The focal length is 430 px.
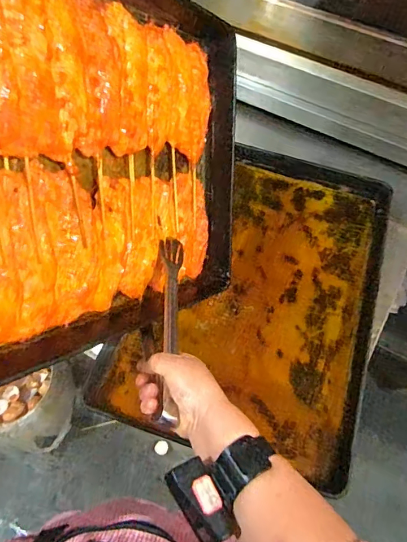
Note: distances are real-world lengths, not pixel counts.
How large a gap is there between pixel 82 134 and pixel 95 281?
0.168m

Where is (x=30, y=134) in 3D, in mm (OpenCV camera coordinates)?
(-166, -131, 412)

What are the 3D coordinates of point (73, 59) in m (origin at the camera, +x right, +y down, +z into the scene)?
(-0.134, -0.219, 0.443)

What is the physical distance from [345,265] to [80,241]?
52.7 centimetres

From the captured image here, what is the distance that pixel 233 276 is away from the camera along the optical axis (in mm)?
794

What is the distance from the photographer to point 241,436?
407mm

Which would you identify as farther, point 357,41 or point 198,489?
point 357,41

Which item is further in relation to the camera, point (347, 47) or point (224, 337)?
point (347, 47)

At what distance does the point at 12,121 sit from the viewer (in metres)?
0.395

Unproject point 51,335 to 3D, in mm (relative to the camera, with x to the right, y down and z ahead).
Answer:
(-168, 71, 473)

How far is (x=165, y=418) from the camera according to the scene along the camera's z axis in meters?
0.449

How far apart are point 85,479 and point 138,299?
95.8cm

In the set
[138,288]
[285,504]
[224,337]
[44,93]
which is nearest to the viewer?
[285,504]

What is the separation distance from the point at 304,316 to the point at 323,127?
0.619 m

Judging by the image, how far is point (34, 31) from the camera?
1.314 ft

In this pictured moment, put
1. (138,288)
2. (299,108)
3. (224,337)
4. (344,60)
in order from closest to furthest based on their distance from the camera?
(138,288) → (224,337) → (344,60) → (299,108)

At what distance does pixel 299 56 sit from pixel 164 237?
67.2cm

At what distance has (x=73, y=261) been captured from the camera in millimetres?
481

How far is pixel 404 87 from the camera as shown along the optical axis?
96.3 cm

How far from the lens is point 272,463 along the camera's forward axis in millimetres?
393

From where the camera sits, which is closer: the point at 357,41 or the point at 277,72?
the point at 357,41

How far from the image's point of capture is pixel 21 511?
1260 mm

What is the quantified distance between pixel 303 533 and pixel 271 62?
3.300 feet
